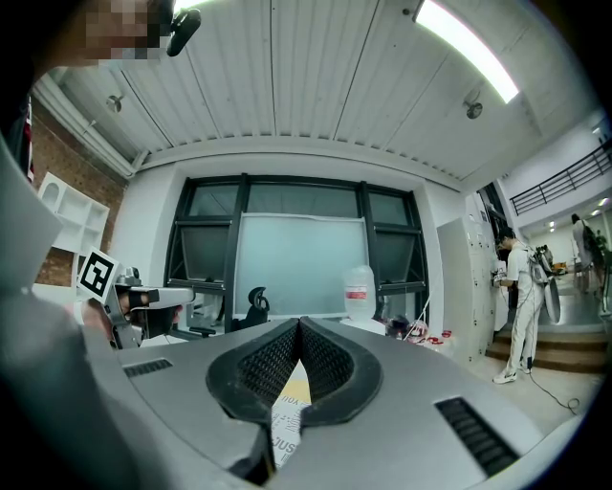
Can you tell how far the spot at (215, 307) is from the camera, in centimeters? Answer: 148.2
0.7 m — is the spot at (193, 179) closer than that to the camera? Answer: nope
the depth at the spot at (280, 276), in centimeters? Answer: 158.6
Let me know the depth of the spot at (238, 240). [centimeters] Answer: 159.7
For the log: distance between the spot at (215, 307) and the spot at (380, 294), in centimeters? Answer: 196.1
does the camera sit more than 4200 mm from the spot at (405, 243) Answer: nope
